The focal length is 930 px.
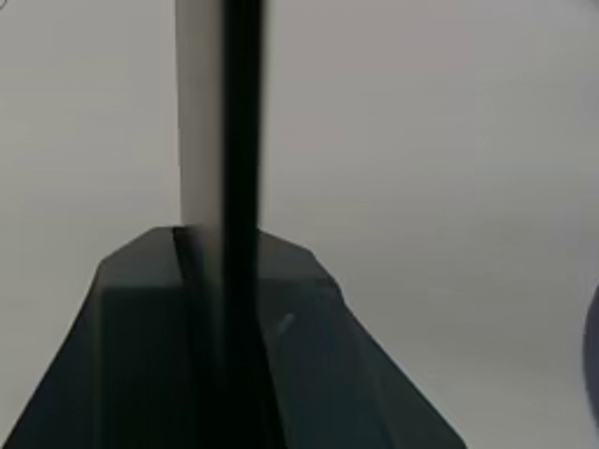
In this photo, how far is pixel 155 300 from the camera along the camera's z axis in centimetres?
7.5

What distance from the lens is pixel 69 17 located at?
316 millimetres

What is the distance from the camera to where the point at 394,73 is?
0.285m

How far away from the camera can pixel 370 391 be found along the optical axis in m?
0.071
